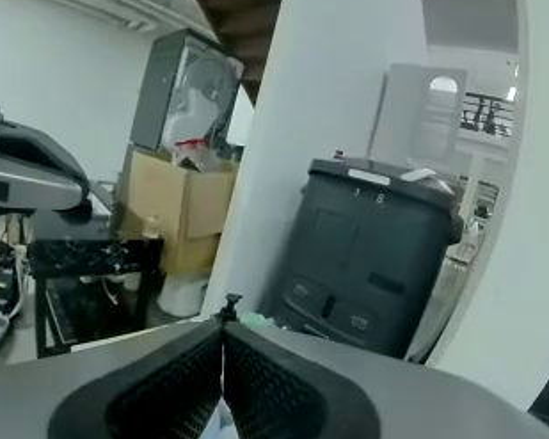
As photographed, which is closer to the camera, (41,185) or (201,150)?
(41,185)

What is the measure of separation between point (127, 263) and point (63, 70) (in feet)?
8.663

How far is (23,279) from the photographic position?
1157 mm

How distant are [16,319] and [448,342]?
195.0 cm

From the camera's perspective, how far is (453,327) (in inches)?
19.36

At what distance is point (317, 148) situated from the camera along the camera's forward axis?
52.35 inches

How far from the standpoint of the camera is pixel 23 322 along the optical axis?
1.111 m

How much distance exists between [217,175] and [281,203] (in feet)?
1.152

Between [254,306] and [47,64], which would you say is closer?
[254,306]

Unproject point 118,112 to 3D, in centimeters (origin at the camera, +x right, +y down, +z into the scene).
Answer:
(-184.6, -126.7, 267.8)

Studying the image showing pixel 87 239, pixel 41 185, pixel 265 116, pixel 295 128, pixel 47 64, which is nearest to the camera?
pixel 41 185

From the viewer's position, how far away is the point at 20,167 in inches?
5.63

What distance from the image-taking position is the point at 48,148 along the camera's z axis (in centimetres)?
17.5

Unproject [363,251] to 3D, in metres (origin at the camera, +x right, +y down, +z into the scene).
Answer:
(0.290, 0.106, 0.880)

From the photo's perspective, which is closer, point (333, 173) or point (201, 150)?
point (333, 173)

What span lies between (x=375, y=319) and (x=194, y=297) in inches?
39.77

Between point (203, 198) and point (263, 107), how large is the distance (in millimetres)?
430

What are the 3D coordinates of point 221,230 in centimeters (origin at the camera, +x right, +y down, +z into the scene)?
(-22.5, 4.8, 112.7)

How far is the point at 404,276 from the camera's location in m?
0.818

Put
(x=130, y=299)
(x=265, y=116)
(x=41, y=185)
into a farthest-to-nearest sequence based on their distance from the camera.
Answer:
1. (x=130, y=299)
2. (x=265, y=116)
3. (x=41, y=185)

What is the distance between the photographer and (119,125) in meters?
2.743

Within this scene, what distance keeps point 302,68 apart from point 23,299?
6.430 ft

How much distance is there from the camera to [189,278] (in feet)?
4.677
